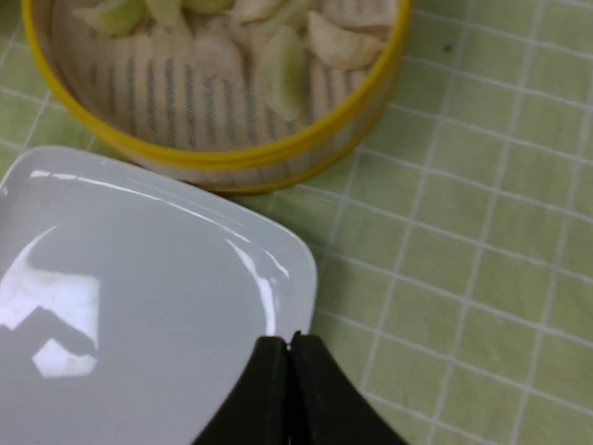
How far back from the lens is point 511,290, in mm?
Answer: 373 mm
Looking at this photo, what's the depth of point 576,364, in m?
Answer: 0.359 m
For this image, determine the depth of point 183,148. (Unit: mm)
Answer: 374 mm
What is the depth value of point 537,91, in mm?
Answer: 411 mm
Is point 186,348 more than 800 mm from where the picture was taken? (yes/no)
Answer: No
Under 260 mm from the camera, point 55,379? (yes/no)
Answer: No
